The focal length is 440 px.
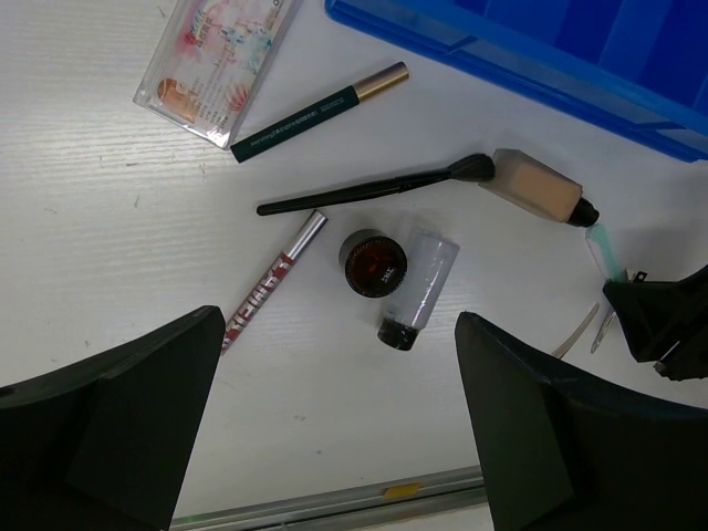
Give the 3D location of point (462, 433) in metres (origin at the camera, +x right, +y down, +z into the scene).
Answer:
(0.102, 0.153, 0.406)

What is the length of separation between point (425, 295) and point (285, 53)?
0.634 feet

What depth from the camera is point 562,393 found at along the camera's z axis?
0.077 metres

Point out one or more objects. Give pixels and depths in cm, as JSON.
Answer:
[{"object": "pinkish packet", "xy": [215, 55], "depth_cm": 26.9}]

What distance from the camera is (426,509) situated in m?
0.421

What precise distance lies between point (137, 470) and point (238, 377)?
0.258 meters

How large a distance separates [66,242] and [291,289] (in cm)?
15.7

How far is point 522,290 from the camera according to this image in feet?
1.229

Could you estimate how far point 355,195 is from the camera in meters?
0.313

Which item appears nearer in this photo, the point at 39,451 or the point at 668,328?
the point at 39,451

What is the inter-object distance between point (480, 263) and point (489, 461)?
0.857 feet

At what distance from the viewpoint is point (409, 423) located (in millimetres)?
391

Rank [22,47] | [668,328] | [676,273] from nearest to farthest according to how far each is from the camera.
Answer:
[22,47] < [668,328] < [676,273]

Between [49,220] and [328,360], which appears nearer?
[49,220]

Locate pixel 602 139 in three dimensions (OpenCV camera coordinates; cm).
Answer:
(20.2, -10.5, 34.9)

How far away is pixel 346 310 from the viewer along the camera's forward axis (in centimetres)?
34.7

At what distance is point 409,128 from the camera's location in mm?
316

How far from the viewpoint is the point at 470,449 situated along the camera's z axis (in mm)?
414
